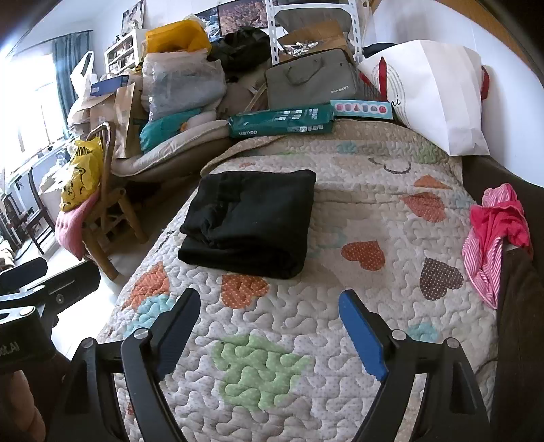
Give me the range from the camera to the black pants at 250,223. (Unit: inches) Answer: 9.6
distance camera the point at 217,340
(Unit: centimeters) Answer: 19.7
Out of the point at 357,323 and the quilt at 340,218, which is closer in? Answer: point at 357,323
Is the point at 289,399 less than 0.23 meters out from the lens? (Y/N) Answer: Y.
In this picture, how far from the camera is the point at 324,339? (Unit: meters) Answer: 0.189
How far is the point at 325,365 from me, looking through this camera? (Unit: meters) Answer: 0.165
